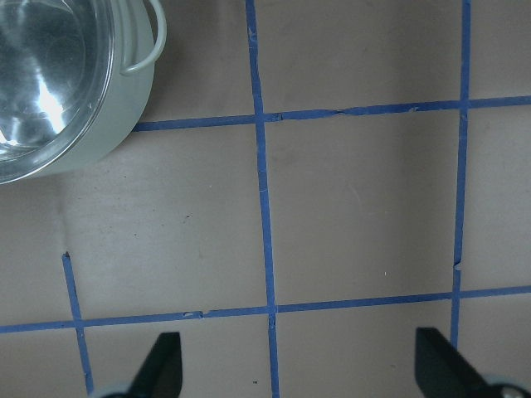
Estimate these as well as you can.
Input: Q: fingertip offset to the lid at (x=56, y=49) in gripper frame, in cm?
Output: 22.1 cm to the left, 18.0 cm up, 23.9 cm forward
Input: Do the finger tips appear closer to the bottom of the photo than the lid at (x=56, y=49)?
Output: yes
